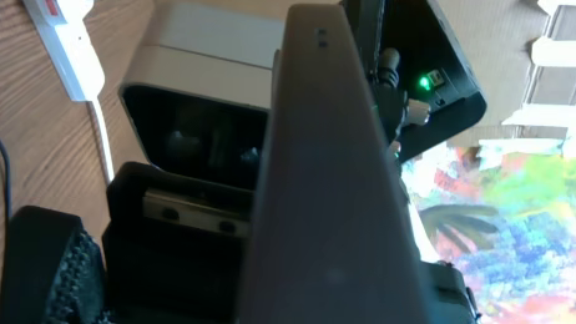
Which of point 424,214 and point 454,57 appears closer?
point 454,57

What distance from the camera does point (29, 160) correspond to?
1.428 feet

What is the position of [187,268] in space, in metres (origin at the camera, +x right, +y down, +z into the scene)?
(-0.038, 0.040, 0.149)

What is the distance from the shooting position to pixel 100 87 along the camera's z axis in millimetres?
538

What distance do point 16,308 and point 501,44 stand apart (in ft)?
2.904

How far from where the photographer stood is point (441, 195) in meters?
1.013

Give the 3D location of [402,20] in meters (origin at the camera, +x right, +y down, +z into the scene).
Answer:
(0.045, -0.056, 0.165)

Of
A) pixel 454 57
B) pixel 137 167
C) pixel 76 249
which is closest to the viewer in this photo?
pixel 76 249

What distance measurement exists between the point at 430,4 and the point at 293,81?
4.09 inches

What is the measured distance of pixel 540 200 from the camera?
1.014m

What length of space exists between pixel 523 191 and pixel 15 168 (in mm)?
1045

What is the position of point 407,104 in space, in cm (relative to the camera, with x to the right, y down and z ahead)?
(5.0, -2.4, 17.3)

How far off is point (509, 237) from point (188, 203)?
115.7 cm

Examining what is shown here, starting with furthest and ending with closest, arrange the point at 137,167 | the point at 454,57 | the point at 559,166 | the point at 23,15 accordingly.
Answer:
1. the point at 559,166
2. the point at 23,15
3. the point at 454,57
4. the point at 137,167

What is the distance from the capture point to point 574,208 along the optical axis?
102.7cm

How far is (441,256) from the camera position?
1.137 meters

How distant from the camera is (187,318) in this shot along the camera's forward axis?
0.150m

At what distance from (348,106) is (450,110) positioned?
0.127 m

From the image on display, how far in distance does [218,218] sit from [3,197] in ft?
1.207

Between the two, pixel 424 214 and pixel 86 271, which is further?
pixel 424 214

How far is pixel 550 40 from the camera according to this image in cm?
78.7

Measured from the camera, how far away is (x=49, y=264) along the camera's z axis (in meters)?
0.107

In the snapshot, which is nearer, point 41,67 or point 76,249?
point 76,249
